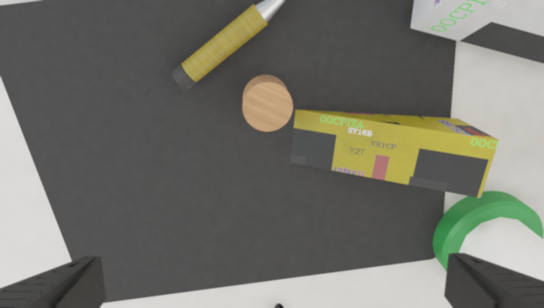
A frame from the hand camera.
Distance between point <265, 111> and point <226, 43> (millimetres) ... 52
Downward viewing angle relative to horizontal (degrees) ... 68
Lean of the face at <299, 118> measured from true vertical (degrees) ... 69
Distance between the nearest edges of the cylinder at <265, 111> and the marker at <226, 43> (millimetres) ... 24
